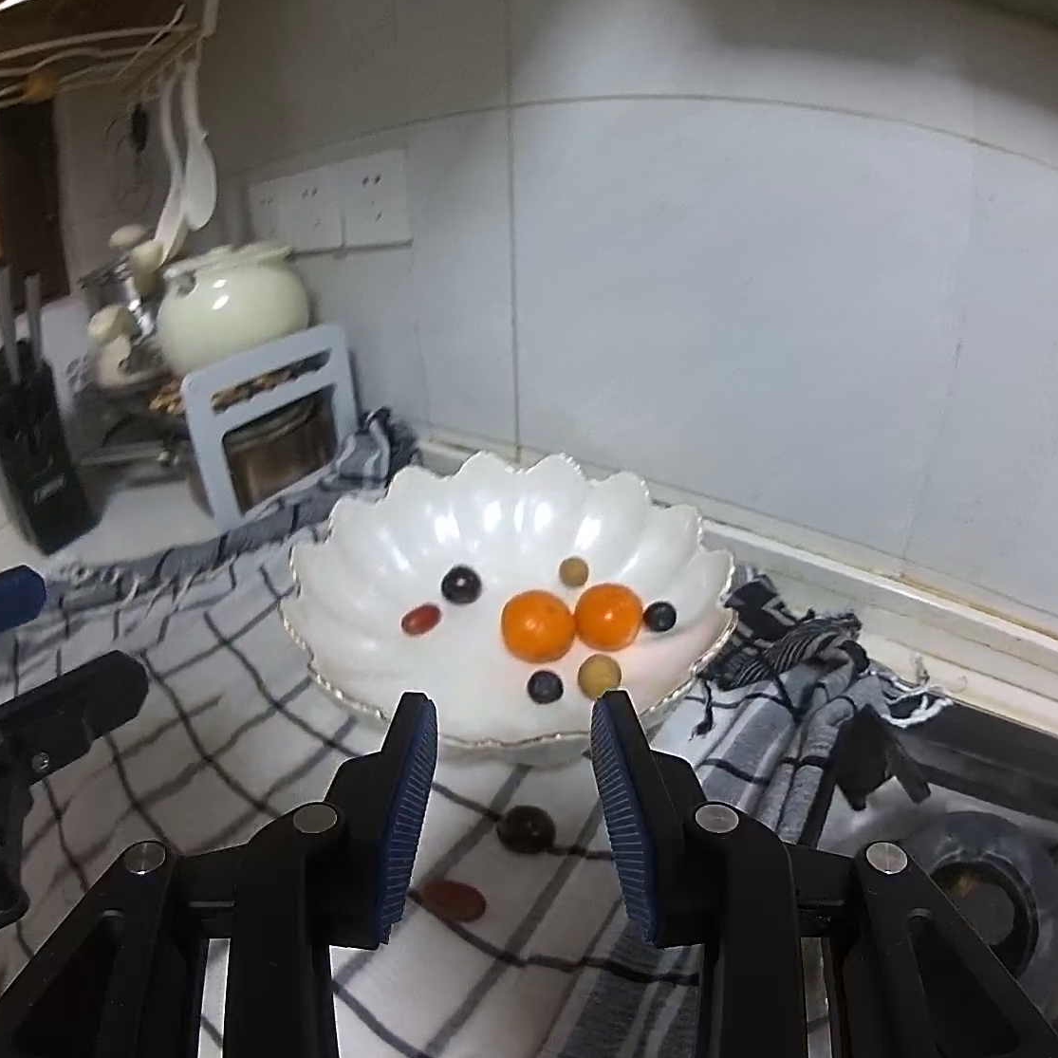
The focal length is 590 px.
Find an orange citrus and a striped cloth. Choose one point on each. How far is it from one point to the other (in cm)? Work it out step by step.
Orange citrus: at (533, 619), depth ≈ 35.7 cm
Striped cloth: at (523, 1017), depth ≈ 19.3 cm
Offset across the image ≈ 15.9 cm
Depth offset = 35.7 − 19.3 = 16.4 cm
Straight-line distance = √(offset across the image² + depth offset²) = √(15.9² + 16.4²) = 22.8 cm
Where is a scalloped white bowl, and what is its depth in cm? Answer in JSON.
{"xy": [502, 520], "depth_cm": 47.0}
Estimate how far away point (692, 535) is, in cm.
40.1
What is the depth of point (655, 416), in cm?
43.4
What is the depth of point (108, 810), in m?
0.267
